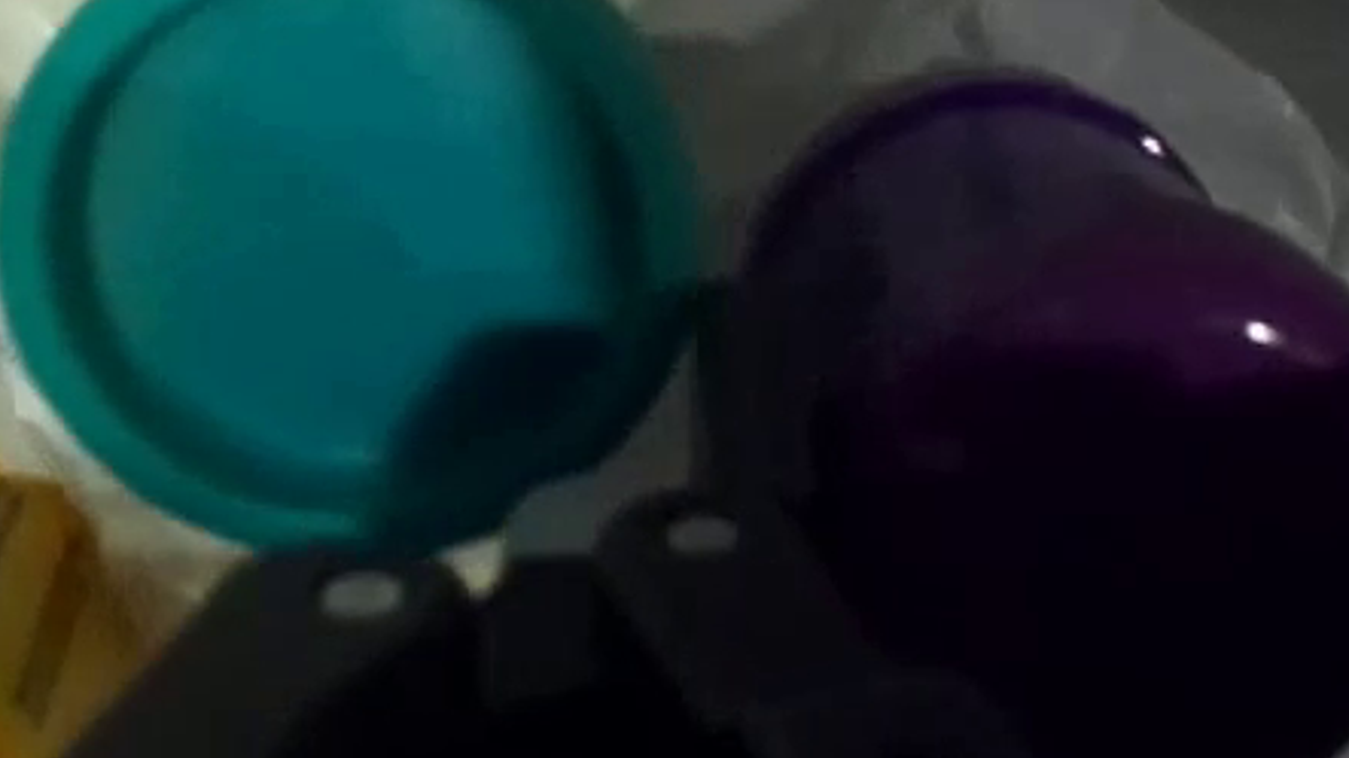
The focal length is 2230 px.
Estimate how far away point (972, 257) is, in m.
0.157
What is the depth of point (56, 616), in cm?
20.6
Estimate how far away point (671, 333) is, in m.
0.163
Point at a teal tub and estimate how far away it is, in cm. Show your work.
Position in the image: (348, 223)
Opposite edges: (55, 413), (638, 30)
Apparent size = sqrt((638 - 55)^2 + (413 - 30)^2) = 698 px
Physical size ≈ 5.0 cm
Depth = focal length * physical size / apparent size = 2230 * 5.0 / 698 = 16.0 cm
